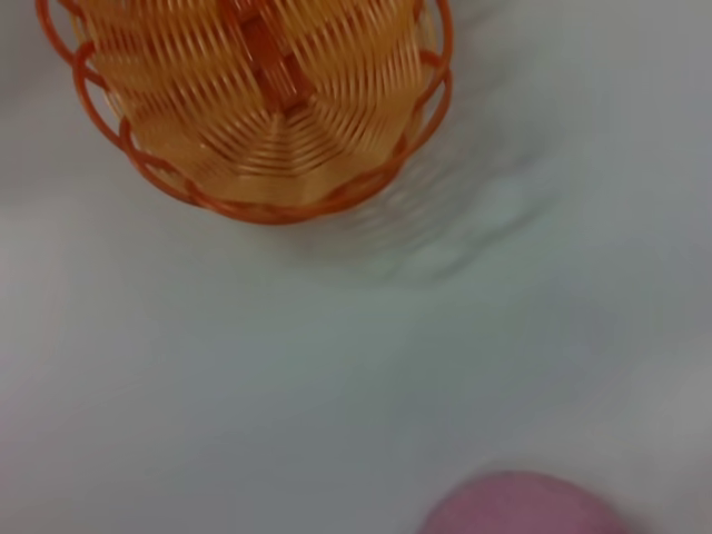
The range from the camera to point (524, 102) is 246 millimeters.
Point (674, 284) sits 227 millimeters from the camera.
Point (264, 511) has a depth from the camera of 216 millimeters.
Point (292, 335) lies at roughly 229 millimeters from the camera.
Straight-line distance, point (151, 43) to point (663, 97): 184 millimeters.
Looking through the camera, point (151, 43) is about 243 millimeters away.
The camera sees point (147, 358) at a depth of 230 millimeters.
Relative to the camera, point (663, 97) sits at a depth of 243 millimeters.
